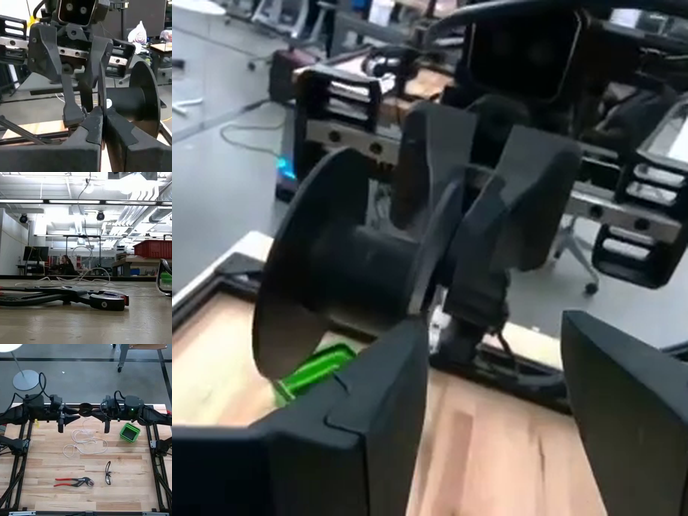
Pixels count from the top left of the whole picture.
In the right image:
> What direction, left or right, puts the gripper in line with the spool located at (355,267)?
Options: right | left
left
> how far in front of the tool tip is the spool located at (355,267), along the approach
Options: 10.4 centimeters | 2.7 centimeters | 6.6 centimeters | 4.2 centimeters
2.7 centimeters
